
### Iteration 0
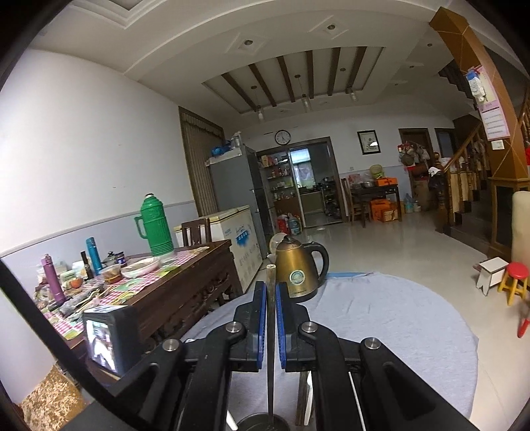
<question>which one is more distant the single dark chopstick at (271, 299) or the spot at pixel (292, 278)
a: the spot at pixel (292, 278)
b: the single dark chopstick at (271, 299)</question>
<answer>a</answer>
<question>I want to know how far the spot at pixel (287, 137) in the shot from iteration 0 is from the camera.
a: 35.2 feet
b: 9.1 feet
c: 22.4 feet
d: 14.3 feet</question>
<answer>d</answer>
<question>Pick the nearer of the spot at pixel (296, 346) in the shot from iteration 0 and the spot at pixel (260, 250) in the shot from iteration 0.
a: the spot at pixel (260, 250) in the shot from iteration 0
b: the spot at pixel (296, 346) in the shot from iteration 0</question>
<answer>b</answer>

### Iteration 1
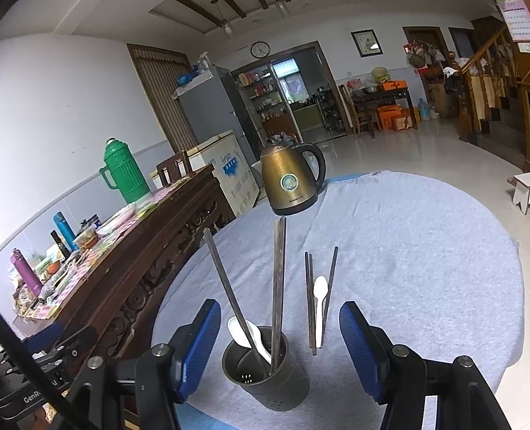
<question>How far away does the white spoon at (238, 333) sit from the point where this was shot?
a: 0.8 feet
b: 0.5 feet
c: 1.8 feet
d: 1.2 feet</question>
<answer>a</answer>
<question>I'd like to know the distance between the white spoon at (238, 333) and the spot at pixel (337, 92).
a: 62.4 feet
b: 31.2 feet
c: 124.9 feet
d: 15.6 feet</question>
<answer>d</answer>
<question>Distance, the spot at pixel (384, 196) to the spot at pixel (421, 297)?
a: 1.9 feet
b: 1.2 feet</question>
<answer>b</answer>
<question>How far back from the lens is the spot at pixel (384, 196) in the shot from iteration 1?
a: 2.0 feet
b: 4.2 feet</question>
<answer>a</answer>
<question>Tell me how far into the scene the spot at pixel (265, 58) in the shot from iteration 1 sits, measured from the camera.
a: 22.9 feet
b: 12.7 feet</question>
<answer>b</answer>
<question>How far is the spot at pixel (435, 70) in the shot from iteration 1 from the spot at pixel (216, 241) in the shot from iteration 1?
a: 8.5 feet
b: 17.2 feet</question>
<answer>b</answer>
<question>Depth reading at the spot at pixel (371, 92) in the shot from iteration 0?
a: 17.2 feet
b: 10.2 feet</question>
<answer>b</answer>
